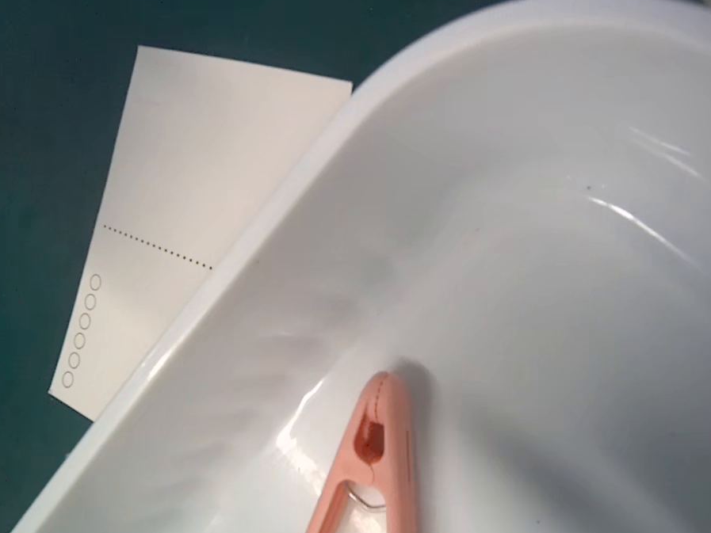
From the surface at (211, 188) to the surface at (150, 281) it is 4 cm.
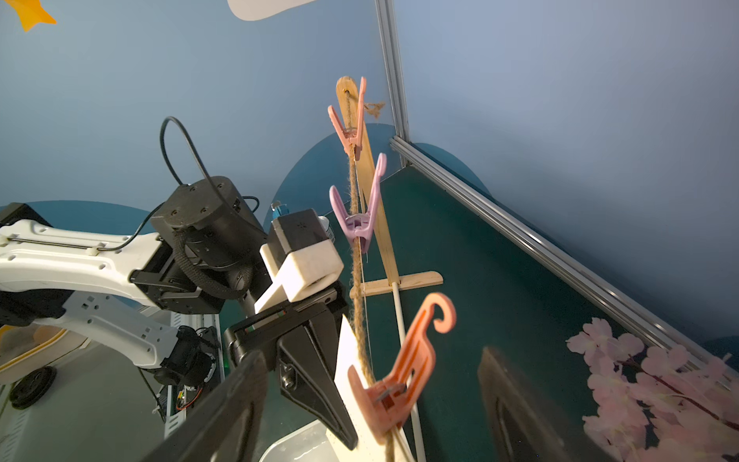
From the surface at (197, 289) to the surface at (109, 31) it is 51 cm.
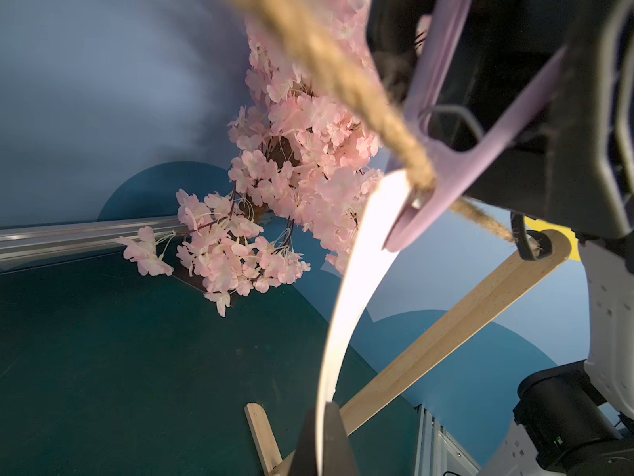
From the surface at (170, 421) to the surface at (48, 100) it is 40 cm.
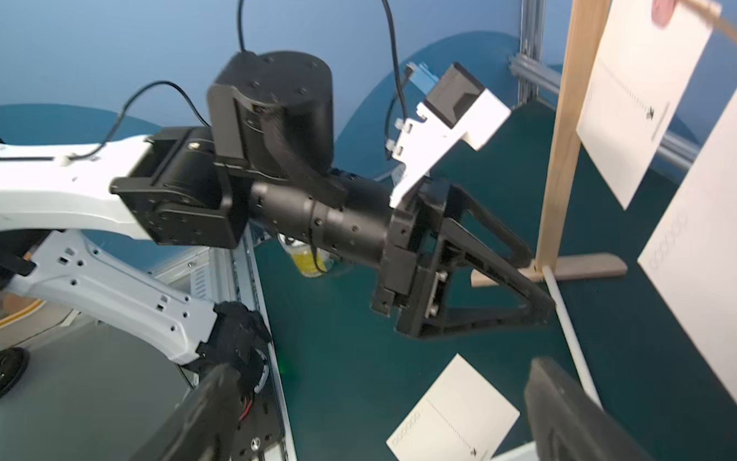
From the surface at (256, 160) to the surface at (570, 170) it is 35 cm.
